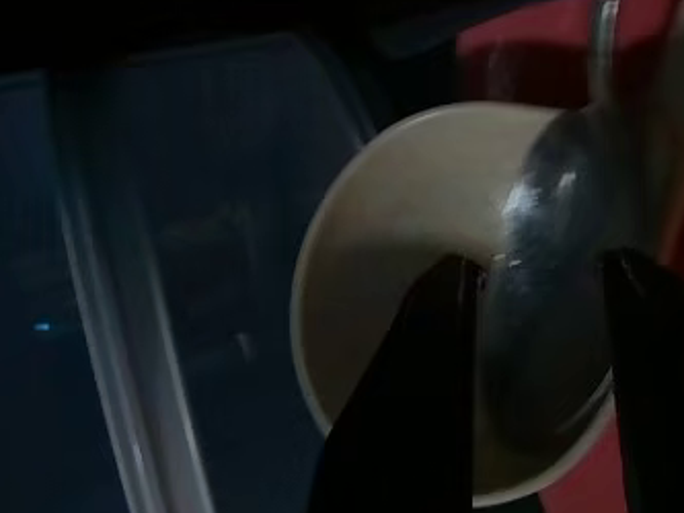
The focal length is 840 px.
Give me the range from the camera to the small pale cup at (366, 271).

It's about 0.168 m away.

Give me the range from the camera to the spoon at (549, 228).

It's about 0.128 m away.

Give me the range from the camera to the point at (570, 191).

It's about 0.124 m away.

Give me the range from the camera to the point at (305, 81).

It's about 0.280 m away.

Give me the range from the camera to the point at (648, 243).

It's about 0.123 m away.

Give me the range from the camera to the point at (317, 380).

It's about 0.172 m away.

